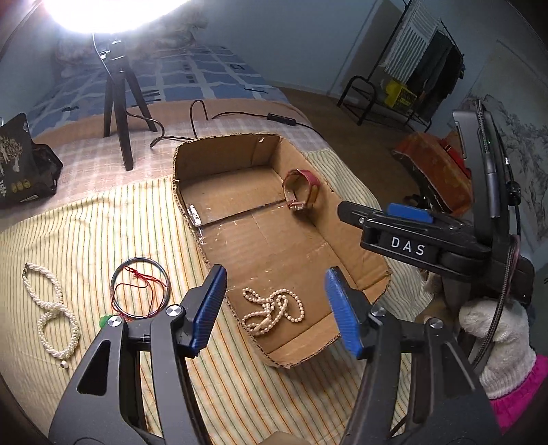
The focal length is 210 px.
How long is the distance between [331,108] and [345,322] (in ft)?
6.332

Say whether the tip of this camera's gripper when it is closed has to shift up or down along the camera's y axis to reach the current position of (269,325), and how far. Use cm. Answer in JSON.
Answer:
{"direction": "down", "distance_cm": 7.5}

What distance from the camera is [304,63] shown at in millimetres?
1500

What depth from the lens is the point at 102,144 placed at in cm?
27.6

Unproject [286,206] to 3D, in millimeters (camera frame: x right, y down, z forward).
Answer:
(18, -13, 302)

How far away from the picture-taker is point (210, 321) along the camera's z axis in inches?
3.29

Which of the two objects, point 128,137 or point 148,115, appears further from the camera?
point 148,115

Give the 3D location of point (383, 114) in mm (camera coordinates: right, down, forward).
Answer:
(1345, -1237, 2126)

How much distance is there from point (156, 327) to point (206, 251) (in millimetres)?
167

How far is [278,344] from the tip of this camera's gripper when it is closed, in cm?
11.3

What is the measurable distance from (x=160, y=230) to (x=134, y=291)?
0.081m

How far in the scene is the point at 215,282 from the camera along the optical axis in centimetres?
10.2

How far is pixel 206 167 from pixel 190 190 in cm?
4.0

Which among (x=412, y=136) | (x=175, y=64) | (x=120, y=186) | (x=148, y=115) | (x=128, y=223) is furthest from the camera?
(x=412, y=136)

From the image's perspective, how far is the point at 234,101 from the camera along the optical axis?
1.565 ft

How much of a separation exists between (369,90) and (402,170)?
102.6 cm

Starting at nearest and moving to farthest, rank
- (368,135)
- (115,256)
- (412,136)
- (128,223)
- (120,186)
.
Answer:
(115,256), (128,223), (120,186), (412,136), (368,135)

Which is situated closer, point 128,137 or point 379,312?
point 379,312

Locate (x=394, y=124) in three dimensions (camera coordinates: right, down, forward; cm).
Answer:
(148.0, -112.3, 211.9)

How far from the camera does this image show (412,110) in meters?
1.845

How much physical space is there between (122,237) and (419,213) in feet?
1.099

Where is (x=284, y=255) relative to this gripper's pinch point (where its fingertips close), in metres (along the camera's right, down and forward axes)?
(0.012, 0.014, 0.124)

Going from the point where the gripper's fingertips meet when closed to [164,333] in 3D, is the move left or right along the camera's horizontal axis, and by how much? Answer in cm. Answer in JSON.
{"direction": "left", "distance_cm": 4.0}

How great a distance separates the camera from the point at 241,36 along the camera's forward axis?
1.111m

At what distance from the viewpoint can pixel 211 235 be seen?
0.241 m

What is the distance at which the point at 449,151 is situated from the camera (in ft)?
4.094
